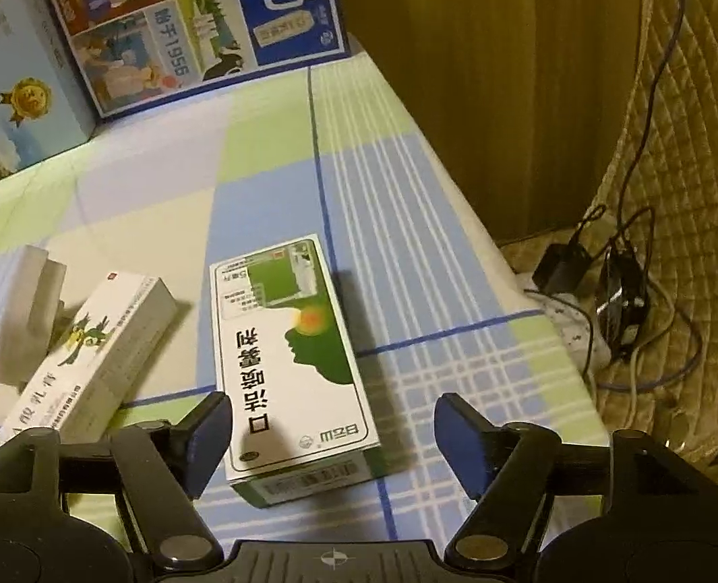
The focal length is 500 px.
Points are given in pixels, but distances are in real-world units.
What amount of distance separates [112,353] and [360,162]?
20.2cm

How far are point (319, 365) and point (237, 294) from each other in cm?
5.5

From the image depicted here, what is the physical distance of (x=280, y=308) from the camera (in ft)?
0.622

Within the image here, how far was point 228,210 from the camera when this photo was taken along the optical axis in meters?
0.320

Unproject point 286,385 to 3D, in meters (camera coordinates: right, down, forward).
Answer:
(-0.024, 0.031, 0.166)

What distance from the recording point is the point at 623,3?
0.577m

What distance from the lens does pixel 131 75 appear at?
0.444 m

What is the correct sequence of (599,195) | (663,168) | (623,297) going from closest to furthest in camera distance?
(623,297)
(663,168)
(599,195)

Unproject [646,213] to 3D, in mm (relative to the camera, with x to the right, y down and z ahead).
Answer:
(404, -106, 621)

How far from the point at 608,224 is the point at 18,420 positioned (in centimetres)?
70.1

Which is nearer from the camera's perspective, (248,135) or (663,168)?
(248,135)

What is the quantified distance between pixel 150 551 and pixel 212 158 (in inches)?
14.01

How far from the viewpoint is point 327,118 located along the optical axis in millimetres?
384

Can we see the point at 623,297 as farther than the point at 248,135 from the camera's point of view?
Yes

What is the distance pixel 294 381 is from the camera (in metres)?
0.166

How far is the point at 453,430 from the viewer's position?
0.386ft

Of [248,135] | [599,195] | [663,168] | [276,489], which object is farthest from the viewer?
[599,195]

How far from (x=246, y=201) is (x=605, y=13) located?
61.2cm

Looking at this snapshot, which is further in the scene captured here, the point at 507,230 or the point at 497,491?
the point at 507,230

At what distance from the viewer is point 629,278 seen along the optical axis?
51.3 cm

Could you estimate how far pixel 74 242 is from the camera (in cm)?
32.9

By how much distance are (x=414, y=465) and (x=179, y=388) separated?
0.117 metres

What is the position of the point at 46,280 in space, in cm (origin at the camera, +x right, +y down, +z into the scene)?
(-16.2, -0.5, 22.6)
